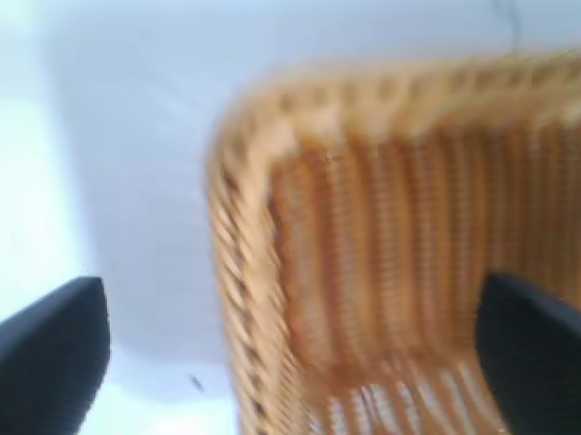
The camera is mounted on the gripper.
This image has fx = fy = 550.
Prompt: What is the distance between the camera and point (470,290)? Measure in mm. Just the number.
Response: 283

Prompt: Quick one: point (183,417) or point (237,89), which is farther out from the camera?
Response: point (183,417)

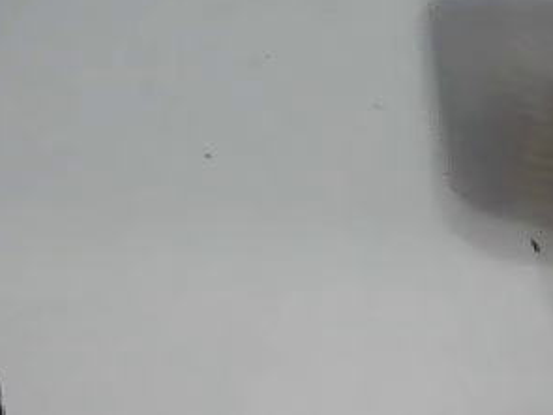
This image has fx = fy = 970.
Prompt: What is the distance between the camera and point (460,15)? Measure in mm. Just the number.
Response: 574

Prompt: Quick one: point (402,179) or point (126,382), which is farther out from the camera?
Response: point (402,179)

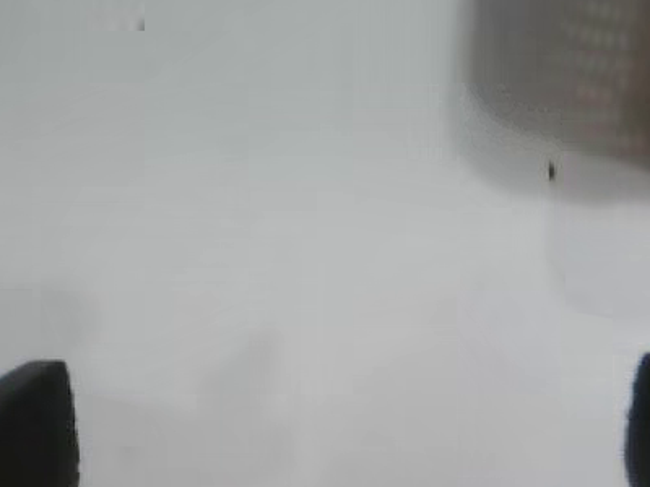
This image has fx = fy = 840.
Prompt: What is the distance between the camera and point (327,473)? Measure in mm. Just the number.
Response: 356

